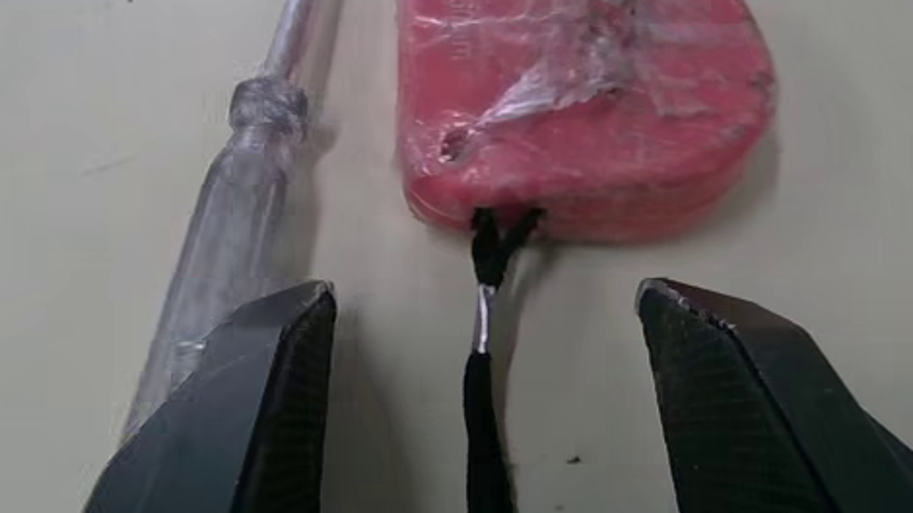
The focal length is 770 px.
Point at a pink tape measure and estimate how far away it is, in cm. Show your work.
Position in the image: (585, 94)
Endpoints: (397, 82), (776, 82)
Apparent size = 776 - 397 = 379 px
True size ≈ 5.8 cm
Distance from the camera = focal length * true size / apparent size = 770 * 5.8 / 379 = 11.8 cm
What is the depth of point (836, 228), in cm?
11.9
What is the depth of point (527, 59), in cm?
11.6
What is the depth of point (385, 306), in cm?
10.9
